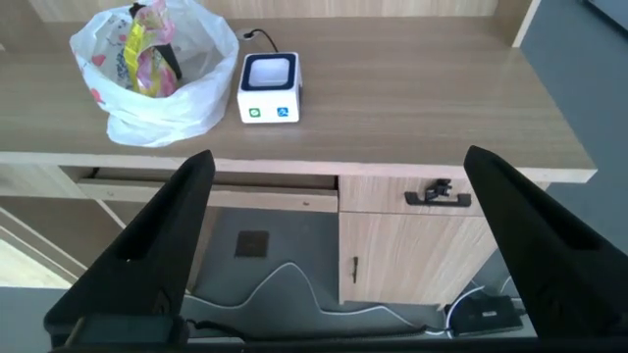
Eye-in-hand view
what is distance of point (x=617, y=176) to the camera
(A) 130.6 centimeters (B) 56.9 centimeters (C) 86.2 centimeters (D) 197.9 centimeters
(A) 130.6 centimeters

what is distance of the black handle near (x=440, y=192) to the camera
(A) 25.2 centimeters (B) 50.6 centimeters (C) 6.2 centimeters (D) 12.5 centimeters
(B) 50.6 centimeters

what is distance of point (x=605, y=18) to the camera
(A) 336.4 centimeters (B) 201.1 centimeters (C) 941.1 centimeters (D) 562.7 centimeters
(B) 201.1 centimeters

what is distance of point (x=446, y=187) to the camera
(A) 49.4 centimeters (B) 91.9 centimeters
(A) 49.4 centimeters

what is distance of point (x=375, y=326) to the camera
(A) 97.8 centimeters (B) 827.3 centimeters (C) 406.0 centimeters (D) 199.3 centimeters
(A) 97.8 centimeters

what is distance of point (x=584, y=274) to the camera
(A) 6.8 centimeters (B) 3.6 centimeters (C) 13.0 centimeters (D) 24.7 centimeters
(A) 6.8 centimeters

